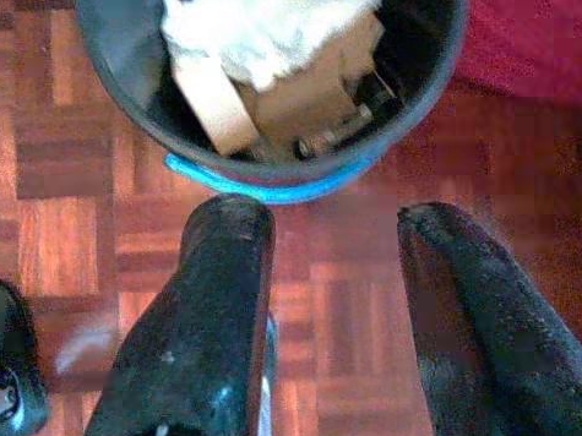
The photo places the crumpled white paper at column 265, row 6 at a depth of forty-nine centimetres.
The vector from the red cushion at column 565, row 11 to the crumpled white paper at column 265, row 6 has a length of twenty-nine centimetres.
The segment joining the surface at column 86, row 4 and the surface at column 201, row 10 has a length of fourteen centimetres.
